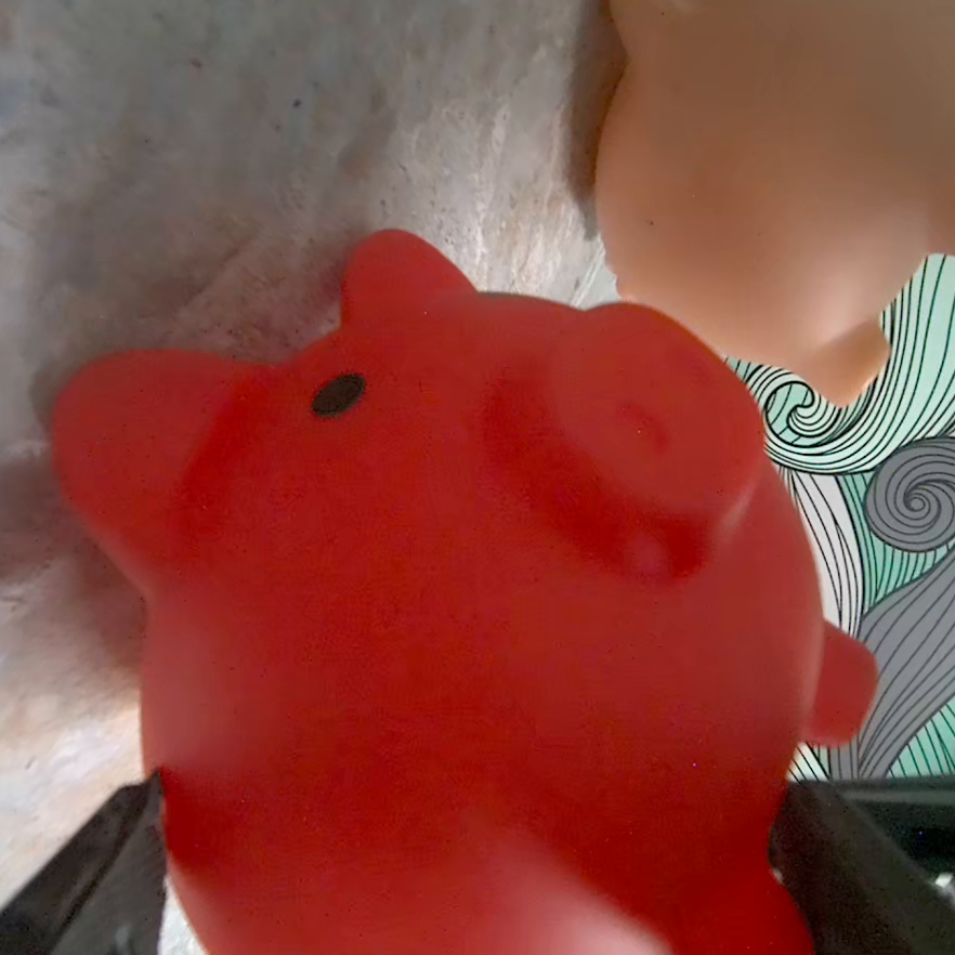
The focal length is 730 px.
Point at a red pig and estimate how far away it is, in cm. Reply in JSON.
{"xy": [494, 653], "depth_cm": 7.7}
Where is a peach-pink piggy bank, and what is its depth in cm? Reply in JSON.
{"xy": [819, 147], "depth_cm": 17.2}
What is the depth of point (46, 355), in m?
0.095
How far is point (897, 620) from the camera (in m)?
0.780
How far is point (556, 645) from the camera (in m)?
0.077
